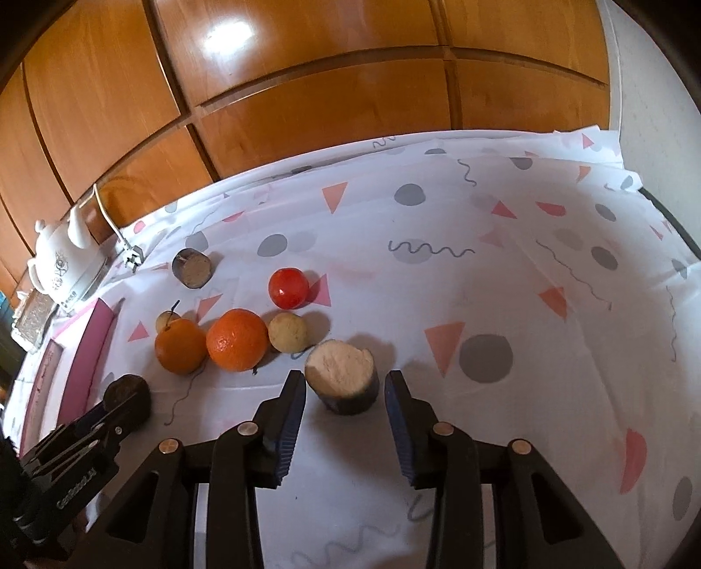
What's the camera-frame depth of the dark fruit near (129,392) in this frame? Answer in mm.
135 mm.
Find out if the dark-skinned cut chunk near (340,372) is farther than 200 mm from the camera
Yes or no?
No.
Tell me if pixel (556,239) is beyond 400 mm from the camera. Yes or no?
No.
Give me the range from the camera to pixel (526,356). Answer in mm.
122 mm.
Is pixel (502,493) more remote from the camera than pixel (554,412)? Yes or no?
No.
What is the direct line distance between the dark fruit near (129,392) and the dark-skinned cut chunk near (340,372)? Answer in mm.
151 mm.
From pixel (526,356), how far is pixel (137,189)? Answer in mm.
579 mm.
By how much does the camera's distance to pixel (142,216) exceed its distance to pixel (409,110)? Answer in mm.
90 mm.
